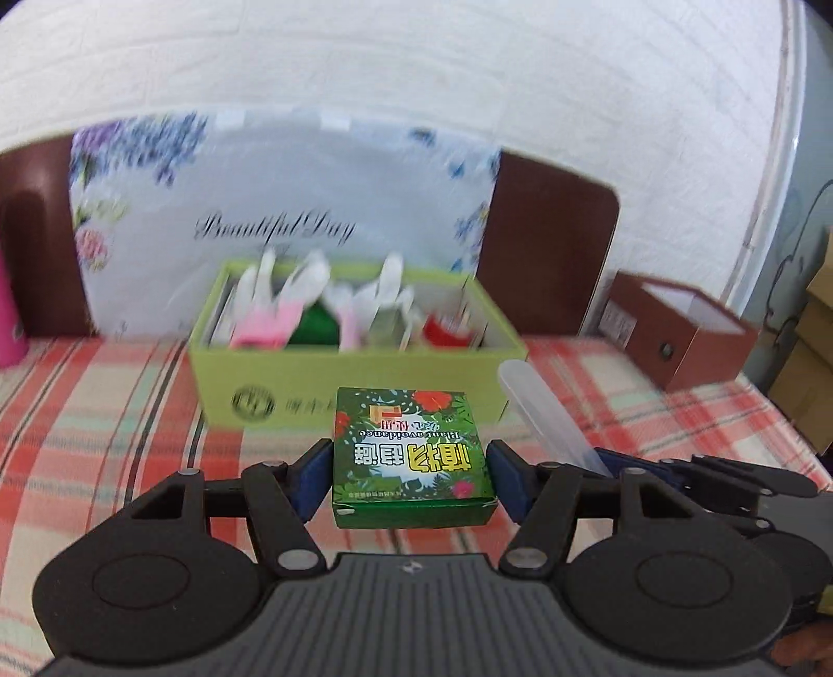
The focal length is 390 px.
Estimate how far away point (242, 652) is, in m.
0.036
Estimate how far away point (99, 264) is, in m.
0.321
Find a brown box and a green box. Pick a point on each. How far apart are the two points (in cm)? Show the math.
Brown box: at (678, 335), depth ≈ 43.6 cm
Green box: at (409, 461), depth ≈ 12.9 cm
Offset in the image plane ≈ 36.9 cm
Depth offset = 43.6 - 12.9 = 30.7 cm
Straight-line distance = √(offset in the image plane² + depth offset²) = √(36.9² + 30.7²) = 48.0 cm
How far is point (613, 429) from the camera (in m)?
0.394
